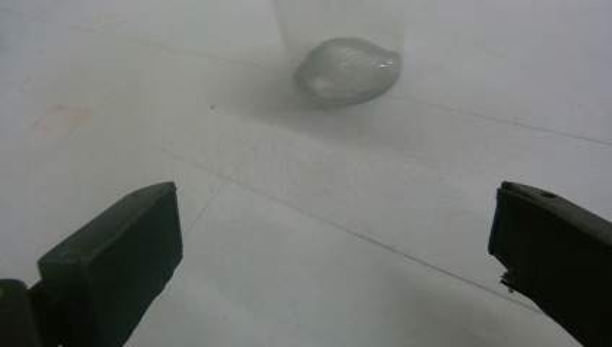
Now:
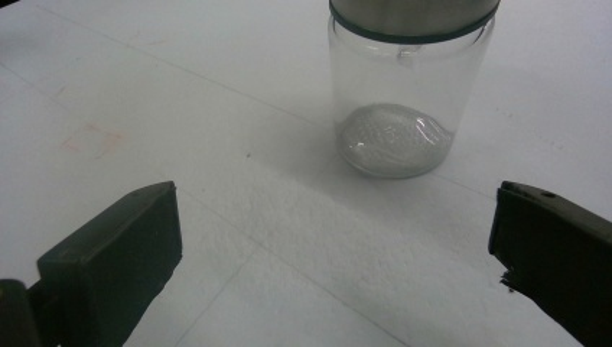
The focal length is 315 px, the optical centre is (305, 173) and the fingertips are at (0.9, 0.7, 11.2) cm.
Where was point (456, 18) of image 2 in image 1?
out of view
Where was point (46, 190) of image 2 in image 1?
[22, 167]
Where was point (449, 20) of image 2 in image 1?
out of view
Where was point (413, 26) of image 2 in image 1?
out of view
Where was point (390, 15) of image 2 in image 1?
out of view
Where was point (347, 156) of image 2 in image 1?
[304, 92]
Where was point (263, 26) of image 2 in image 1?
out of view
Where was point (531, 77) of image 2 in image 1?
out of view
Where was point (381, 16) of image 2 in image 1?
out of view
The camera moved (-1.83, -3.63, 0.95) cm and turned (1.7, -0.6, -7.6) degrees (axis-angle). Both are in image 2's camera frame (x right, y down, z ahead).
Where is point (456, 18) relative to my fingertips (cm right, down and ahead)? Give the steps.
Same point in image 1: out of view, so can't triangulate
Depth ≈ 11.8 cm
Right of the camera = (x − centre x) × depth / focal length = (456 − 305) × 11.8 / 315 = 5.7 cm
Down from the camera = (y − centre y) × depth / focal length = (18 − 173) × 11.8 / 315 = -5.8 cm
Offset = (right, down, depth) − fingertips = (5.7, -5.8, 11.8) − (0.9, 0.7, 11.2) = (4.8, -6.5, 0.6) cm
Between the fingers? no
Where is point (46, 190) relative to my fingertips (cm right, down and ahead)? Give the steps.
Same point in image 1: (22, 167)
Lens distortion: small
Corrected for the turn = (22, 167) rotated by (-1.7, 0.6, 7.6) degrees = (31, 140)
Parallax in y = 140 − 190 = -50 px
Pixels from centre = 140 − 173 = -33 px
Depth = (focal length × move down − pixels from centre × move ahead) / parallax = (315 × (-3.63) − (-33) × 0.95) / (-50) = (-1143.45 − (-31.35)) / (-50) = -1112.1 / (-50) = 22.2 cm
Right of the camera = (x − centre x) × depth / focal length = (46 − 305) × 22.2 / 315 = -18.3 cm
Down from the camera = (y − centre y) × depth / focal length = (190 − 173) × 22.2 / 315 = 1.2 cm
Offset = (right, down, depth) − fingertips = (-18.3, 1.2, 22.2) − (0.9, 0.7, 11.2) = (-19.2, 0.5, 11.0) cm
Between the fingers? no
